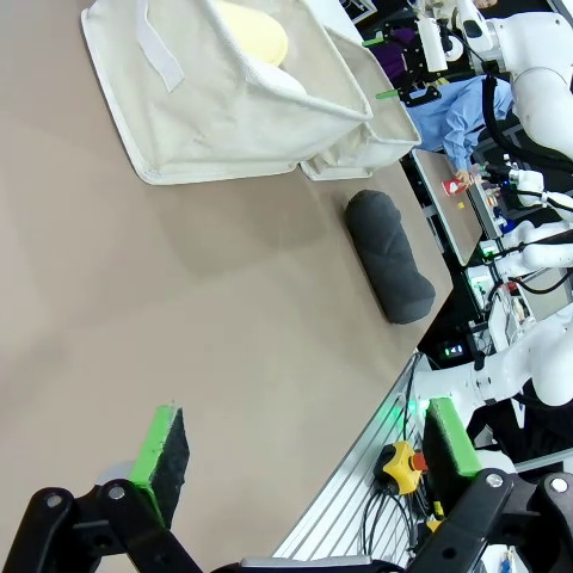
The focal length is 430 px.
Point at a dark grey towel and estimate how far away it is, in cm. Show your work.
Position in the image: (392, 253)
Opposite edges: (359, 192), (417, 320)
Size in the image = sqrt((417 - 359)^2 + (320 - 192)^2) = 141 px
Real size ≈ 21.0 cm
Distance = focal length * real size / size in the image = 430 * 21.0 / 141 = 64.0 cm
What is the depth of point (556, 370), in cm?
76.9
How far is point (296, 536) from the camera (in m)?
0.539
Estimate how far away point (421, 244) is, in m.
0.971
